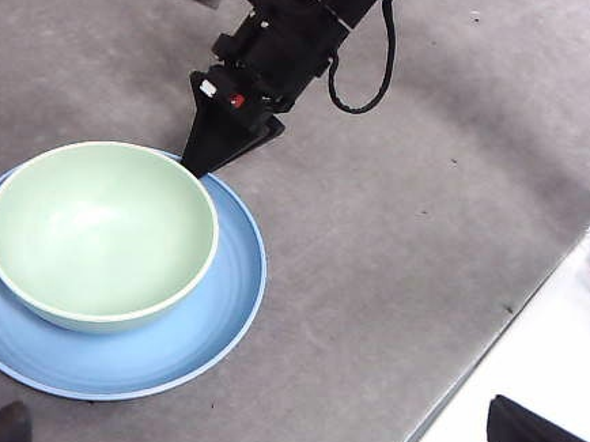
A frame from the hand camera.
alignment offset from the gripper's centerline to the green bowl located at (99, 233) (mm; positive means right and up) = [-118, -62]
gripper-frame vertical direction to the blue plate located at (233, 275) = down
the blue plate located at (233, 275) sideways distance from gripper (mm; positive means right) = -21
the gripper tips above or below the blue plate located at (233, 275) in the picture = below
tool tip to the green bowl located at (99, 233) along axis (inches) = 12.7
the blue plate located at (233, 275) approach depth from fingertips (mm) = 305
